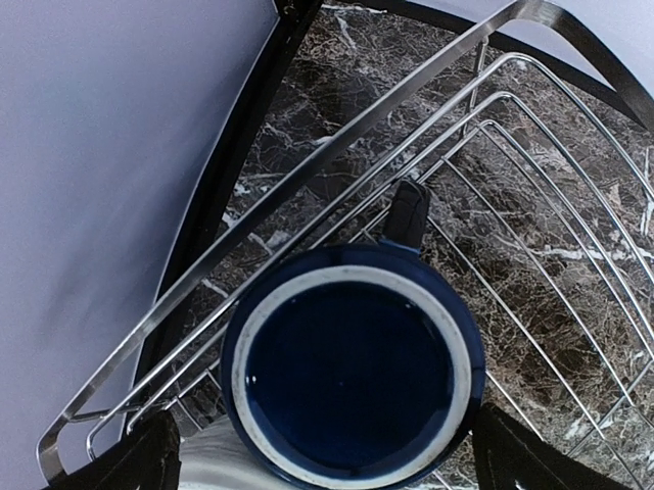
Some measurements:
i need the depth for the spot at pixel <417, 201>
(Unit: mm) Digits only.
128
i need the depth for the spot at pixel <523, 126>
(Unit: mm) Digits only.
198
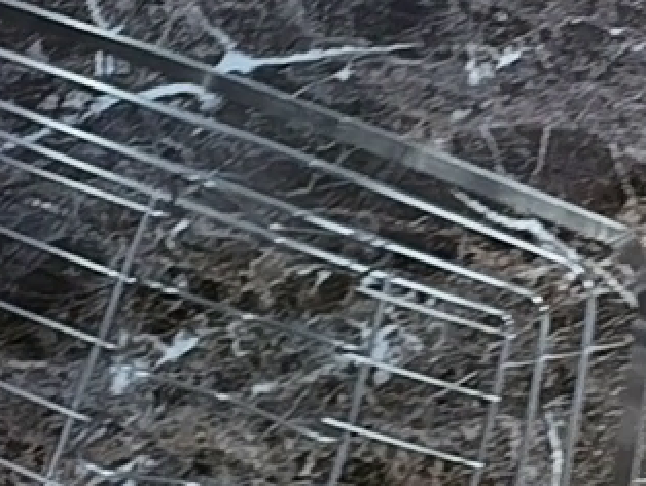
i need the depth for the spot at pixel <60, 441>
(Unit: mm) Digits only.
283
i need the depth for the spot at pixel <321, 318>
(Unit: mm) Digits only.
327
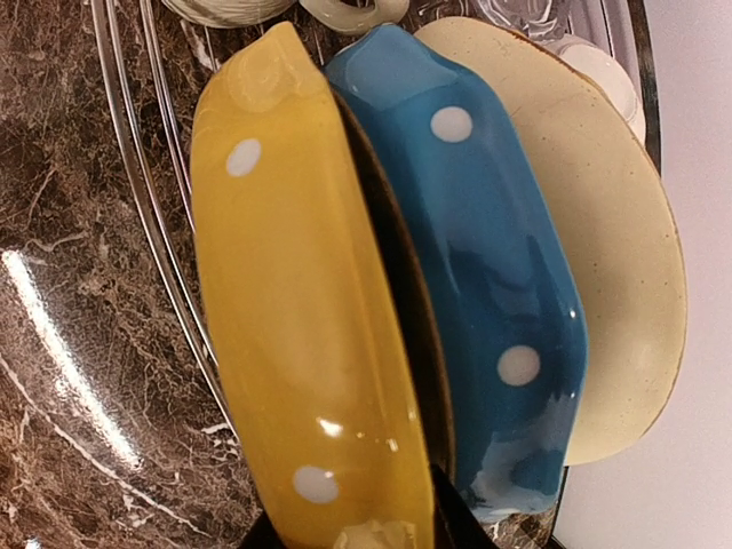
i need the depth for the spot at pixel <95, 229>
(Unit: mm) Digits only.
195
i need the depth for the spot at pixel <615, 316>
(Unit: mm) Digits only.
79
